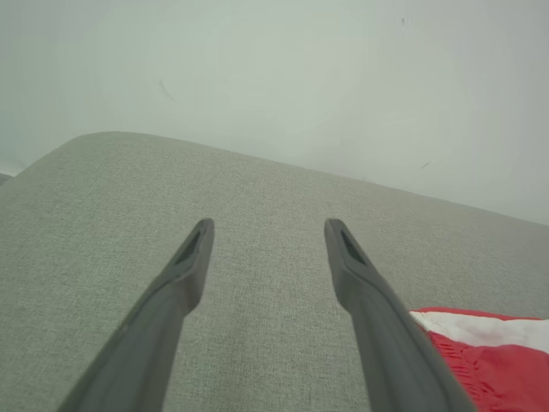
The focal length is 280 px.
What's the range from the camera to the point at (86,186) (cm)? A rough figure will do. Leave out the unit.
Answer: 29
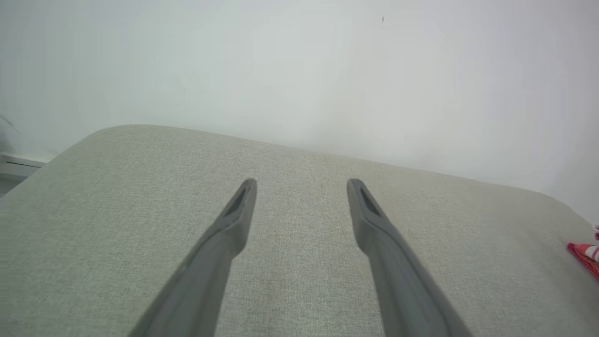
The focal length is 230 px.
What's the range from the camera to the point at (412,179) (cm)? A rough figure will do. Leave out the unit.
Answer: 41
